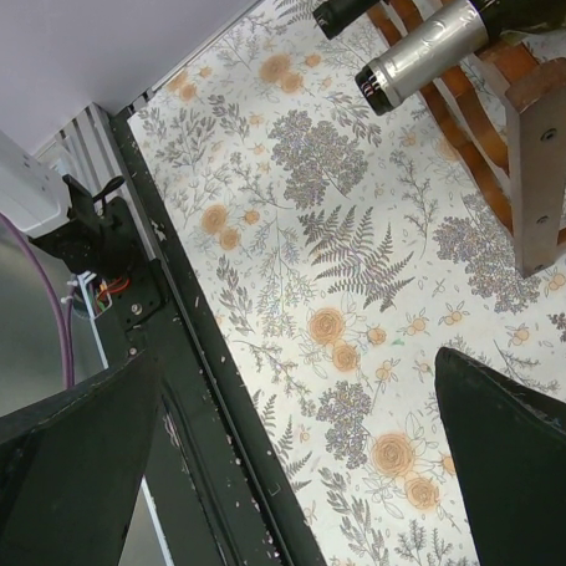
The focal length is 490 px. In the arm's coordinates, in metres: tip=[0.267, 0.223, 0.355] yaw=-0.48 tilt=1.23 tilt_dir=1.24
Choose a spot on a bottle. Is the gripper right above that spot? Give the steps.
Bottle: at (472, 21)
Going straight down, the gripper lands at: (446, 431)
Error right in the picture ≈ 0.069 m
Error up in the picture ≈ 0.182 m
Picture right, in the arm's axes = (cos(yaw), sin(yaw)) = (cos(-0.48), sin(-0.48)) = (0.887, -0.462)
Picture up, in the arm's axes = (-sin(yaw), cos(yaw)) = (0.462, 0.887)
Move = error right * picture right + error up * picture up = 0.069 * (0.887, -0.462) + 0.182 * (0.462, 0.887) = (0.145, 0.130) m
Goal = tip + move = (0.267, 0.223) + (0.145, 0.130) = (0.412, 0.353) m
Distance to move = sqrt(0.145^2 + 0.130^2) = 0.195 m
Lined up (within 0.02 m)? 0.195 >= 0.02, so no
